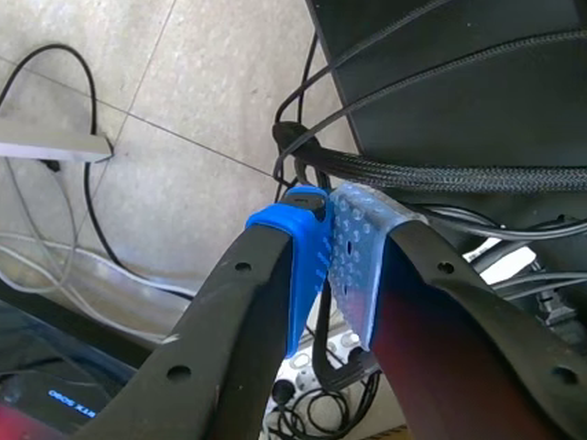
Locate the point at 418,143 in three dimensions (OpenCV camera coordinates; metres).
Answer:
(0.076, -0.047, 0.330)

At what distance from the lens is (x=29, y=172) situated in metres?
0.890

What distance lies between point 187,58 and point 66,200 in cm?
30.9

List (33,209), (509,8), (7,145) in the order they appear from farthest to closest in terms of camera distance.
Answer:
1. (33,209)
2. (7,145)
3. (509,8)

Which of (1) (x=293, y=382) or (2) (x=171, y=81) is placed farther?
(2) (x=171, y=81)

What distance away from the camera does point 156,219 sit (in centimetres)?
88.4

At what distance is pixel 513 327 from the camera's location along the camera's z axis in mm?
73

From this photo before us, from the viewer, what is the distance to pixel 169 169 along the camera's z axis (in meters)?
0.873

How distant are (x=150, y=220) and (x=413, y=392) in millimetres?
831

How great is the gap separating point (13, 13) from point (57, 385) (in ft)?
1.965

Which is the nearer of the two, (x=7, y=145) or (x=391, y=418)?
(x=7, y=145)

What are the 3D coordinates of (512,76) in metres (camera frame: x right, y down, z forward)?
(0.133, -0.087, 0.324)

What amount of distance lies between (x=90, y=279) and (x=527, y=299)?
0.751 m

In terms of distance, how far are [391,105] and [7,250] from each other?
0.797m

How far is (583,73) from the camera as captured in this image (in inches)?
12.62

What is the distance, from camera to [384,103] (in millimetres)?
330

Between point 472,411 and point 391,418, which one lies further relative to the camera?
point 391,418

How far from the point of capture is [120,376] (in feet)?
2.508

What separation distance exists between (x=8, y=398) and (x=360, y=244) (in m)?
0.815

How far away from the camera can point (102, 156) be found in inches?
33.23

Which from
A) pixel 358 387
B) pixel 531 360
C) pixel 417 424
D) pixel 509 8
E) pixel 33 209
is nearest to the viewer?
pixel 531 360

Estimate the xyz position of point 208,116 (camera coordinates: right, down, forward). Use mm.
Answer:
(-137, -167, 859)

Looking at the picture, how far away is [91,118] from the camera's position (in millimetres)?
877
